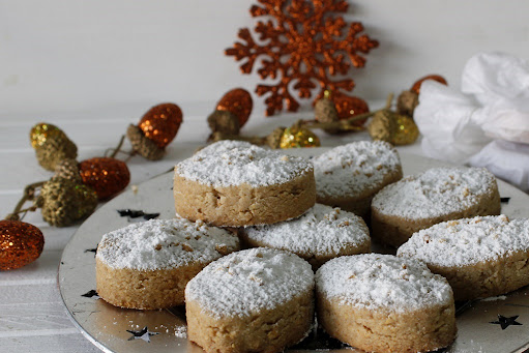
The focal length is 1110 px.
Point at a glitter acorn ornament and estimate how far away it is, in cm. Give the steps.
Location: (65, 202)
Edges: (37, 203), (97, 200)
Size in pixels = sqrt((97 - 37)^2 + (203 - 200)^2) = 60 px
Real size: about 3.2 cm
Depth = focal length * real size / size in pixels = 1110 * 3.2 / 60 = 59.2 cm
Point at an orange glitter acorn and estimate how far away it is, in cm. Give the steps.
Location: (105, 176)
Edges: (80, 168), (128, 181)
Size in pixels = sqrt((128 - 80)^2 + (181 - 168)^2) = 50 px
Real size: about 2.8 cm
Depth = focal length * real size / size in pixels = 1110 * 2.8 / 50 = 62.2 cm
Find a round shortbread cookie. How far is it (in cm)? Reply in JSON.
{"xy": [482, 254], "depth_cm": 48.8}
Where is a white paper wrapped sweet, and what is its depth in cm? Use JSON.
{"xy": [509, 122], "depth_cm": 62.4}
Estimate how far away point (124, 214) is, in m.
0.579
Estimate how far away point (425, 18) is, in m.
0.770
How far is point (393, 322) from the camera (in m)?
0.450
